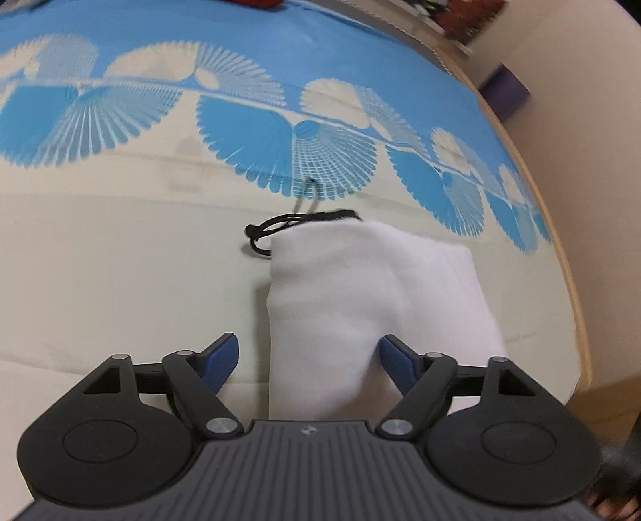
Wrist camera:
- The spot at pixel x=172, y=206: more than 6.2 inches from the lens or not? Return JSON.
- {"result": true}
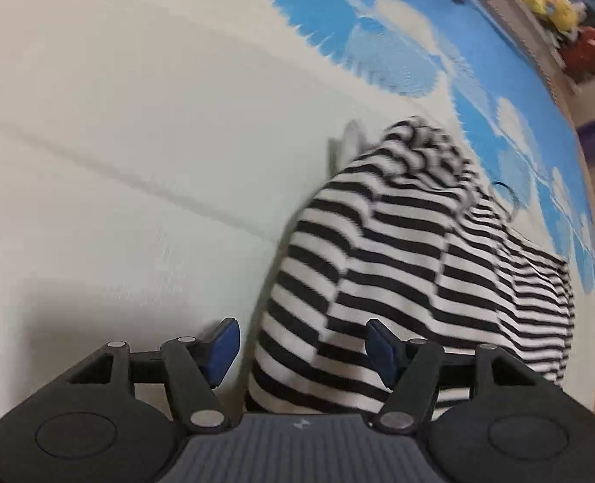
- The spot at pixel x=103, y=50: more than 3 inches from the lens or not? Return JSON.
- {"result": true}
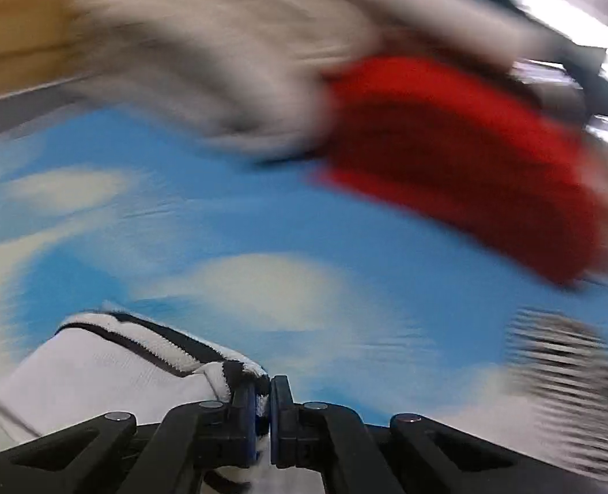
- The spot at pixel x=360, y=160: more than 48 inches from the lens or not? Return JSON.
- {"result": false}
